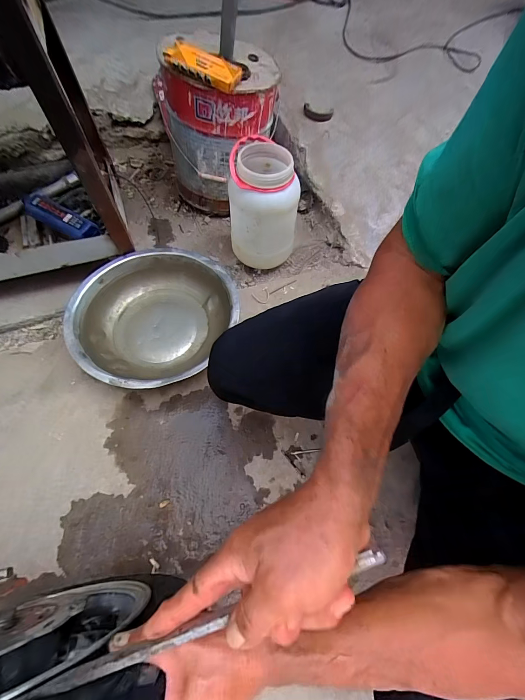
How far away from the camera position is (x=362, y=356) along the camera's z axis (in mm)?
259

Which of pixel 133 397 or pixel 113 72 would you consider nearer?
pixel 133 397

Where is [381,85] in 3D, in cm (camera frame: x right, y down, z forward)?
(43.5, -95.9, 116.8)

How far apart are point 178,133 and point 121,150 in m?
0.38

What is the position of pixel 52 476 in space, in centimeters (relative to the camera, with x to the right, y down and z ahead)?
(-42.4, 25.7, 65.6)

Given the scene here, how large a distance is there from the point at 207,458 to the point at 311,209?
79.3 centimetres

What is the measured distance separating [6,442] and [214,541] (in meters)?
0.48

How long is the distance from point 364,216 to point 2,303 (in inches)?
40.15

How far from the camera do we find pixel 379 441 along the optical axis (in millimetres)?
232

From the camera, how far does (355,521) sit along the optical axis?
0.654 feet

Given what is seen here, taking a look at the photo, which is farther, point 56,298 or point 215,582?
point 56,298

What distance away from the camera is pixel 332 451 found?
0.717 feet

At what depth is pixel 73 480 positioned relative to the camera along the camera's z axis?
65.2 centimetres

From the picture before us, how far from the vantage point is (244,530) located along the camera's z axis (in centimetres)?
21.5

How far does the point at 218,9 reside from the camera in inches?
46.68

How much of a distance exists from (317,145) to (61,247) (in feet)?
2.70

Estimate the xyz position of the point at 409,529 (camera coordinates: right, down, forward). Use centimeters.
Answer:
(28.7, 34.9, 61.1)

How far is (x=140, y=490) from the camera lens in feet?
2.10

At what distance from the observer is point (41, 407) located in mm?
725

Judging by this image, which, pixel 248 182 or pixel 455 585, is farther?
pixel 248 182

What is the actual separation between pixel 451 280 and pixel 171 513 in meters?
0.62

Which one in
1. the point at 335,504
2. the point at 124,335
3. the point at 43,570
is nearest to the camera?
the point at 335,504

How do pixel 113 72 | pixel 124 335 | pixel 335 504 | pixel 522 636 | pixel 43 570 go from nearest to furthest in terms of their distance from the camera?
pixel 335 504 < pixel 522 636 < pixel 43 570 < pixel 124 335 < pixel 113 72
